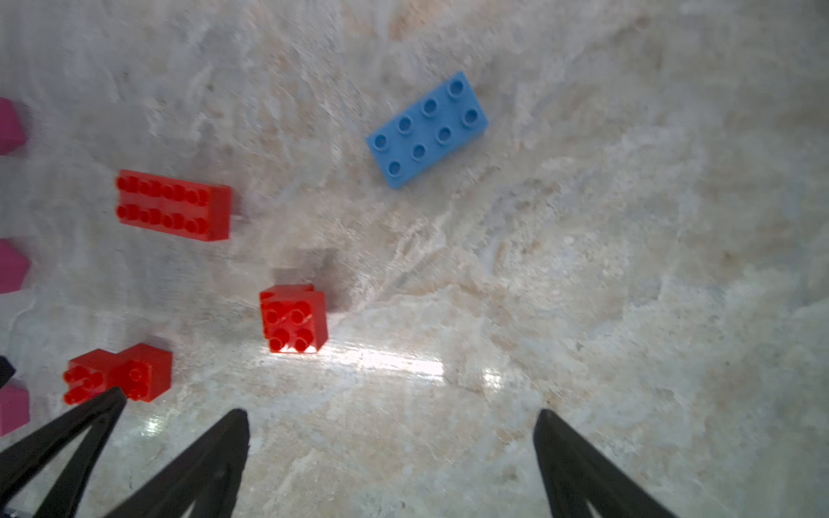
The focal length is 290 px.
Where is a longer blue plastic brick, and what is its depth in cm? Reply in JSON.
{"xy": [444, 119], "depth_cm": 16.3}
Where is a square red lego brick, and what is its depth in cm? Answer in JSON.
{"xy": [295, 326], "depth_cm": 17.5}
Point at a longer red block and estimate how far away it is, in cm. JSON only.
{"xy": [171, 206], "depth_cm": 17.7}
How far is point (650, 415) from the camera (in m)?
0.188
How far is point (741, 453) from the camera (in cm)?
18.3
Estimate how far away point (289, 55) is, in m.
0.190
